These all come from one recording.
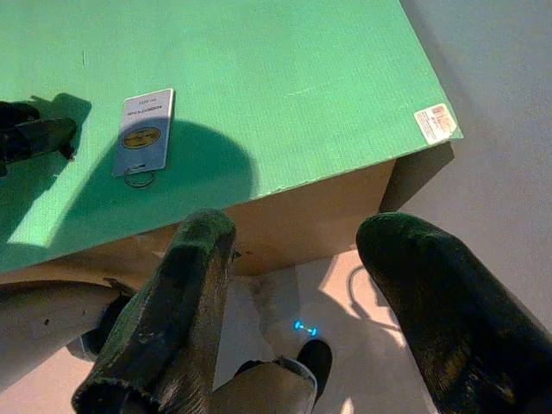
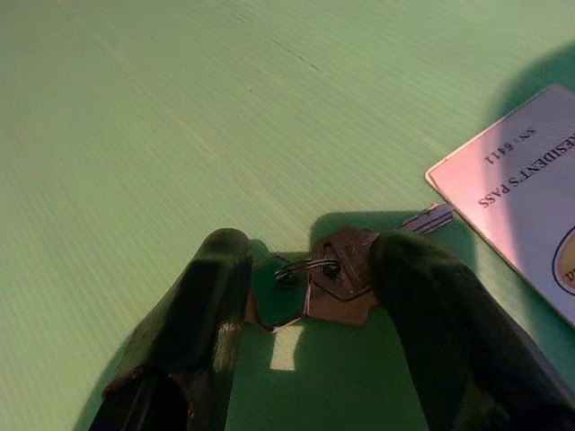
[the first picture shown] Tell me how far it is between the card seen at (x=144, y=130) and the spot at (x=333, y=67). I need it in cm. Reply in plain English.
The straight-line distance between the card seen at (x=144, y=130) and the spot at (x=333, y=67) is 16.2 centimeters.
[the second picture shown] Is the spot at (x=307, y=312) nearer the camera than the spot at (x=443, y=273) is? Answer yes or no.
No
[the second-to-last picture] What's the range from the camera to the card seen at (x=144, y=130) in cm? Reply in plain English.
The z-distance from the camera to the card seen at (x=144, y=130) is 28.5 centimeters.
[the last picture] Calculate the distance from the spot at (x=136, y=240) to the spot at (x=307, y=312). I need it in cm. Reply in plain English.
Measured point to point, the spot at (x=136, y=240) and the spot at (x=307, y=312) are 7.1 centimeters apart.
